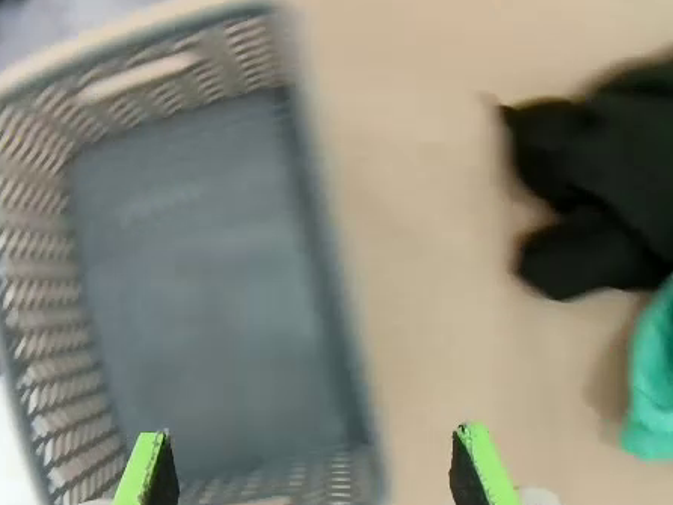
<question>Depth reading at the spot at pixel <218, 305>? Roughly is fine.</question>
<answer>~409 mm</answer>
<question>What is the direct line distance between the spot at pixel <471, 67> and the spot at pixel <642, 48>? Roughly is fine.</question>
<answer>~161 mm</answer>
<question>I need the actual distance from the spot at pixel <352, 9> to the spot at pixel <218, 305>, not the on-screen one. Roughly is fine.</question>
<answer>~257 mm</answer>
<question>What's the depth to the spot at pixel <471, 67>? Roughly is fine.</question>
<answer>~409 mm</answer>
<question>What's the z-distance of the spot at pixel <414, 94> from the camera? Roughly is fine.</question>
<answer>~411 mm</answer>
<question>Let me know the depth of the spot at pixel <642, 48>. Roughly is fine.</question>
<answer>~404 mm</answer>
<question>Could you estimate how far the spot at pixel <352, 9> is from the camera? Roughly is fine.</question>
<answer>~415 mm</answer>
